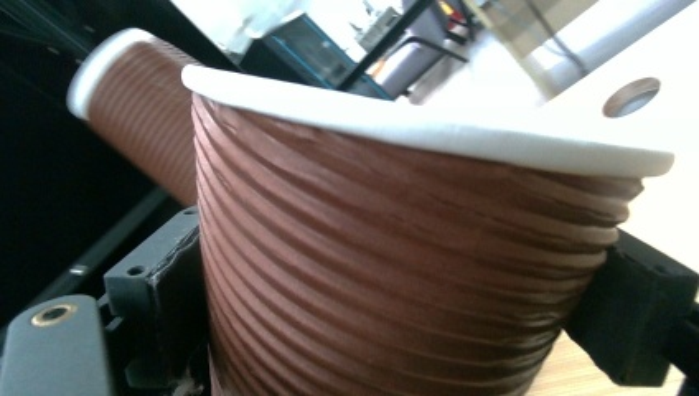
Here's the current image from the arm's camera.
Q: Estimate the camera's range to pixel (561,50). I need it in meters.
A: 1.39
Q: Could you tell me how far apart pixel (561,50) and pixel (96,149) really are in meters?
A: 1.74
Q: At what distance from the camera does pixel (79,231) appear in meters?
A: 1.06
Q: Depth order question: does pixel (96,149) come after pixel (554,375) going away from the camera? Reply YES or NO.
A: YES
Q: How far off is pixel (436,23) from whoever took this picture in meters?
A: 3.21
